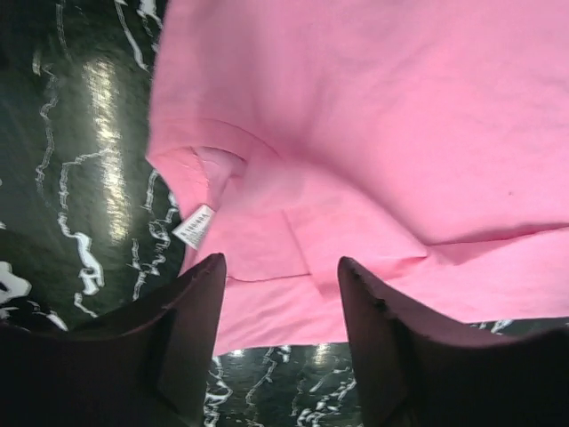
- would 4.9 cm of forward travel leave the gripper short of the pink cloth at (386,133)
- yes
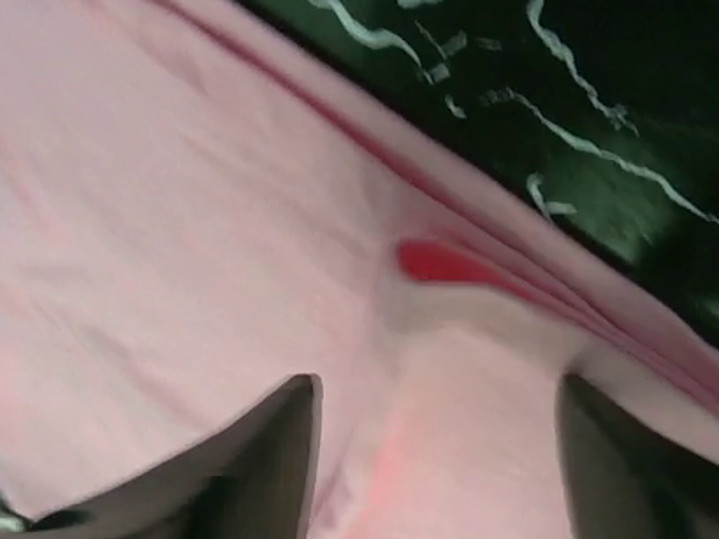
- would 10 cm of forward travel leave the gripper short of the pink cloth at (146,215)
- no
